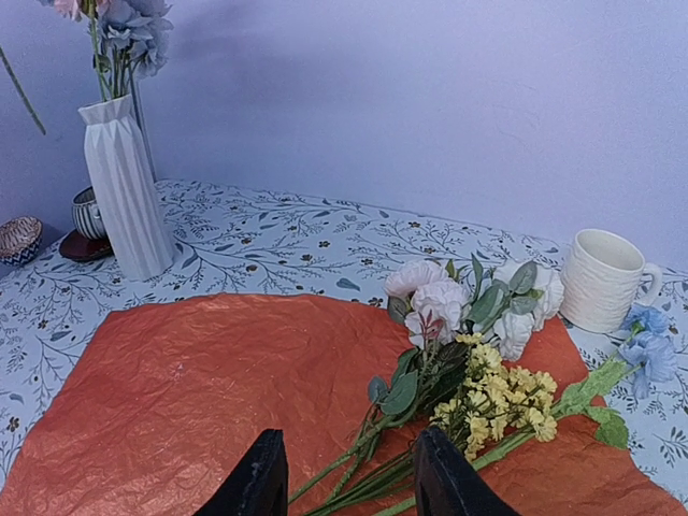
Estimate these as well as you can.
From the camera's view, does the cream mug located at (605, 268) sit to the right or to the left of the vase located at (120, 174)?
(A) right
(B) left
(A) right
With respect to the picture, does the vase located at (120, 174) head down or up to reach the cream mug located at (605, 268)?
(A) down
(B) up
(A) down
